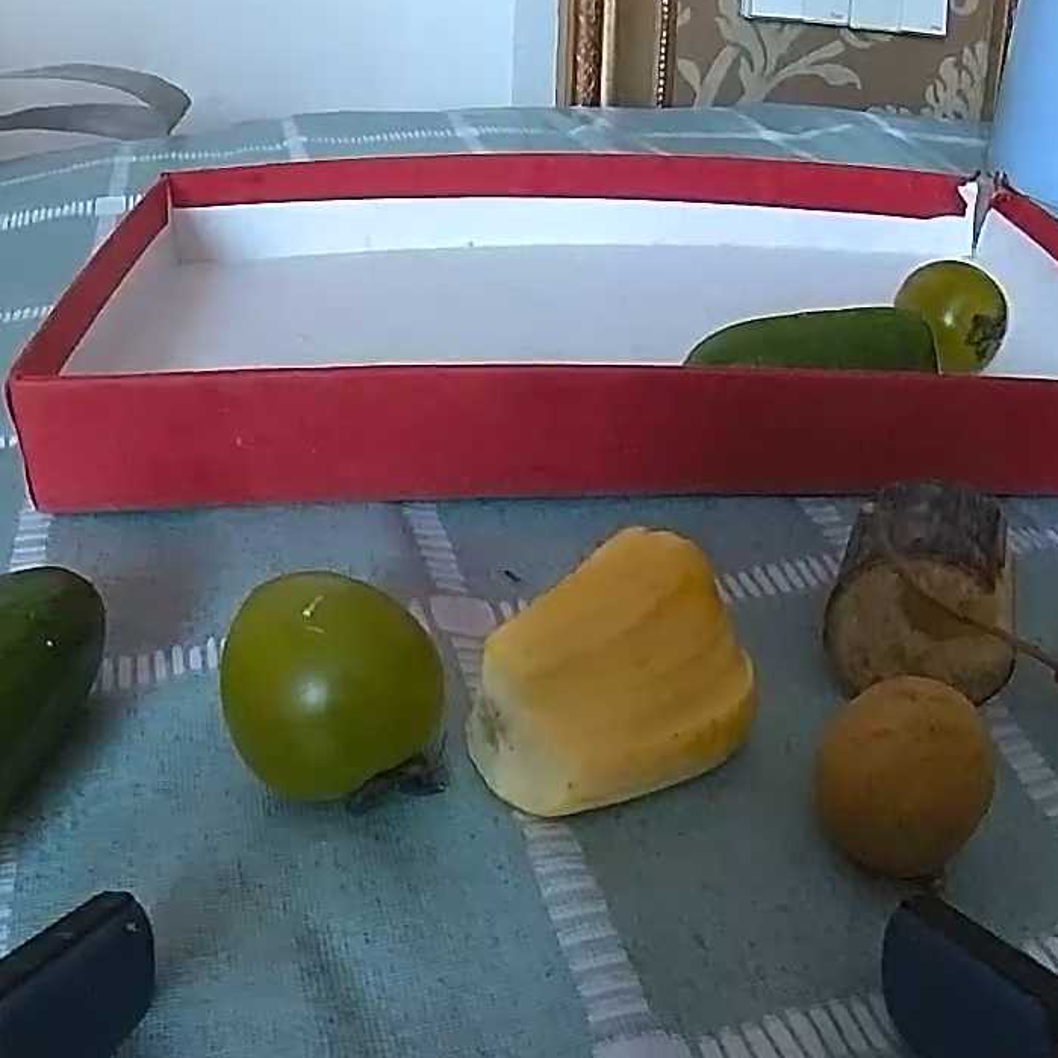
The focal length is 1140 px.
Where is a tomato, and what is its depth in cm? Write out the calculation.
Position in the image: (332, 684)
Opposite edges: (221, 714), (440, 650)
Span in pixels = sqrt((440 - 221)**2 + (714 - 650)**2) = 228 px
True span ~ 3.5 cm
Depth = focal length * true span / span in pixels = 1140 * 3.5 / 228 = 17.5 cm
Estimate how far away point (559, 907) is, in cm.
16.2
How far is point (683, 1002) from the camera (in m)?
0.148
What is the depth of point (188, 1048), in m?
0.139
